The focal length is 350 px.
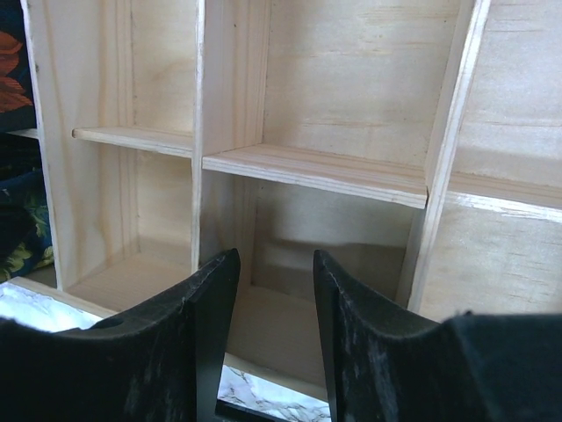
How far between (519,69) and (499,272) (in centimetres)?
7.7

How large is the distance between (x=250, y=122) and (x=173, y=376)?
0.338 feet

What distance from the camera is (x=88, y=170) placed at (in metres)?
0.168

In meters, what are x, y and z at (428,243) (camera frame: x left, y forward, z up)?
(-0.043, 0.103, -0.009)

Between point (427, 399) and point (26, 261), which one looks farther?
point (26, 261)

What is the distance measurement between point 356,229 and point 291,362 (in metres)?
0.062

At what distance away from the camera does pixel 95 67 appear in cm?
16.1

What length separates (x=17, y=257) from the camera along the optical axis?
160 millimetres

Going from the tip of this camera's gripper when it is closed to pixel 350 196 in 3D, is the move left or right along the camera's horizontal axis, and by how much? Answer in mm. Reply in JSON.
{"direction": "right", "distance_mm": 35}

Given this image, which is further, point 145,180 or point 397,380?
point 145,180

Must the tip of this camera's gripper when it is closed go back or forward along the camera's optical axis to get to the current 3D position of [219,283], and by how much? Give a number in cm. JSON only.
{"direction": "back", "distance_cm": 2.2}

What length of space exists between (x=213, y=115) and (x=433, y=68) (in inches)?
3.27

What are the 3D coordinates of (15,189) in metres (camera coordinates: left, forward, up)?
(0.123, 0.156, 0.011)

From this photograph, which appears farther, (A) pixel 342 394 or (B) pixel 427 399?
(A) pixel 342 394

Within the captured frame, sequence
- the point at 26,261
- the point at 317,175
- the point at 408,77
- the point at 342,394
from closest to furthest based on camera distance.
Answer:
the point at 342,394 < the point at 317,175 < the point at 408,77 < the point at 26,261

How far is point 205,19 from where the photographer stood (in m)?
0.107

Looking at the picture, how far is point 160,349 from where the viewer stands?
0.072 metres

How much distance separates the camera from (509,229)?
0.133 meters

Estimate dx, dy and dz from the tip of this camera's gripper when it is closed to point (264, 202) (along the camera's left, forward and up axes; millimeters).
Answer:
(3, 18, 25)

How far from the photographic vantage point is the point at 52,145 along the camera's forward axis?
0.151m

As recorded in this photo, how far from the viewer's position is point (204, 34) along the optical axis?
109mm

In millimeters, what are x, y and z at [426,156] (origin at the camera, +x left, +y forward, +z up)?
(-55, 134, 22)

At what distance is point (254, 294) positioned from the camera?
17.5cm

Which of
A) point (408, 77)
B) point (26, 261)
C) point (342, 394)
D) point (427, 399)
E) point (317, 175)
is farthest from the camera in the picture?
point (26, 261)

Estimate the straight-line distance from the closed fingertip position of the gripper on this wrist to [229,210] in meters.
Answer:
0.027

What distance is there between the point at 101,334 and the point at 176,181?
13.2 cm
